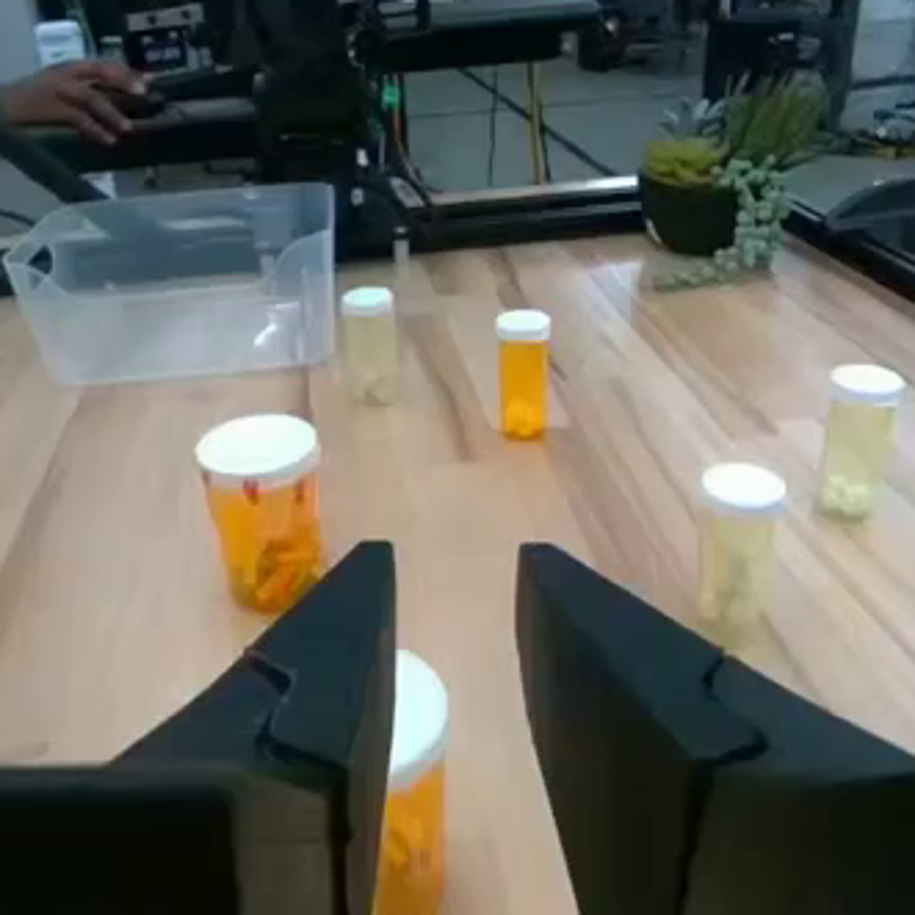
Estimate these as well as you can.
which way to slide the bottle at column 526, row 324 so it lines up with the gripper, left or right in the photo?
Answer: left
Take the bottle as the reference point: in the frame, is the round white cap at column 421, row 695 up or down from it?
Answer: down
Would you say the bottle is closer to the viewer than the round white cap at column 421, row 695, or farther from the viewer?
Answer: farther
